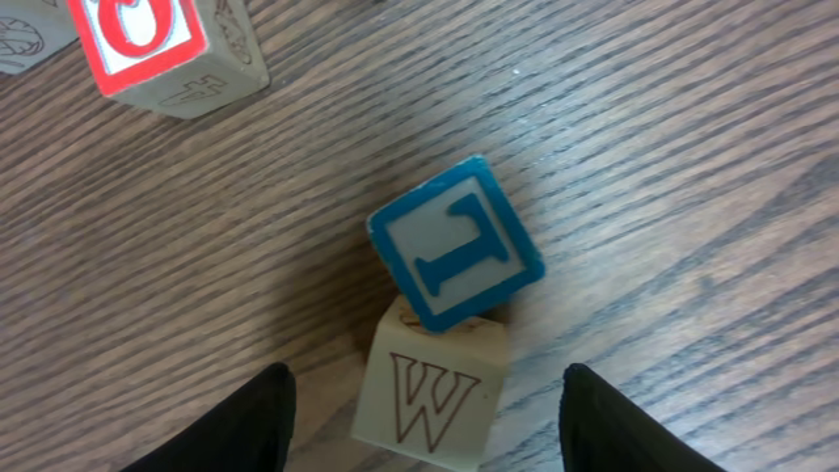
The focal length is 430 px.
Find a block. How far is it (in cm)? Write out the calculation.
Location: (459, 253)
Edges: (420, 186), (490, 307)
Size in pixels = √((490 − 420)² + (307 − 186)²) = 140 px
True size ≈ 2.9 cm
Distance from the camera = focal length × true size ÷ size in pixels = 430 × 2.9 ÷ 140 = 8.9 cm
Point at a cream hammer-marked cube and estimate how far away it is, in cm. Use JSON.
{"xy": [173, 53], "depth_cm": 9.5}
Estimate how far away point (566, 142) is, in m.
0.11
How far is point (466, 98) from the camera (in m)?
0.12
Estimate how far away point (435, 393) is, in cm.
9.4
